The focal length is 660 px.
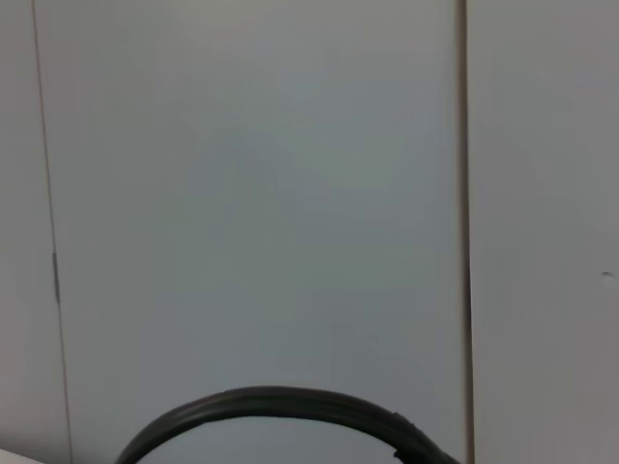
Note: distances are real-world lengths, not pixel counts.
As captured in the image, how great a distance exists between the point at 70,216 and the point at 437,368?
35.7cm

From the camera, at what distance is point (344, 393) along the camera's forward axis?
0.469m

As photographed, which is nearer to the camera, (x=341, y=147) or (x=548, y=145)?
(x=548, y=145)

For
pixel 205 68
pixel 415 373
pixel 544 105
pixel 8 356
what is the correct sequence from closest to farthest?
pixel 544 105
pixel 415 373
pixel 205 68
pixel 8 356

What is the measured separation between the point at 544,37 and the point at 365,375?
0.797 ft

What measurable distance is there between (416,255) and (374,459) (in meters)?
0.151

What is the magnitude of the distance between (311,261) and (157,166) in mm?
159

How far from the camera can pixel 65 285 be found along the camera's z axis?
611 millimetres

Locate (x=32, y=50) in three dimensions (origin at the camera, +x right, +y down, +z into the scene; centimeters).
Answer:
(-24.9, -16.3, 59.6)

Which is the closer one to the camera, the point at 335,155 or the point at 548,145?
the point at 548,145

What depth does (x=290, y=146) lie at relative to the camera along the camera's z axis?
0.466 m

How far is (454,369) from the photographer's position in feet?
1.388

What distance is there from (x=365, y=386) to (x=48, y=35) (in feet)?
1.337

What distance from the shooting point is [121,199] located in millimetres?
561

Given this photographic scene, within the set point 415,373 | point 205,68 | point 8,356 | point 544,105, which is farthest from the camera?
point 8,356

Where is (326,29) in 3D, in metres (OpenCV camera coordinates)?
(0.011, -0.134, 0.440)

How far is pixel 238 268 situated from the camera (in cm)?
50.5

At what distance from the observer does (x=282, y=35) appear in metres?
0.458

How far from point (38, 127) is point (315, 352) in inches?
13.15

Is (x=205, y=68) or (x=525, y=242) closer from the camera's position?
(x=525, y=242)

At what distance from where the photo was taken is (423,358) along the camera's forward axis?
434 millimetres

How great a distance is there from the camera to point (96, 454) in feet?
2.033

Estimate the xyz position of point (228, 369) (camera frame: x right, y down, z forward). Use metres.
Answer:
(-0.065, 0.110, 0.524)
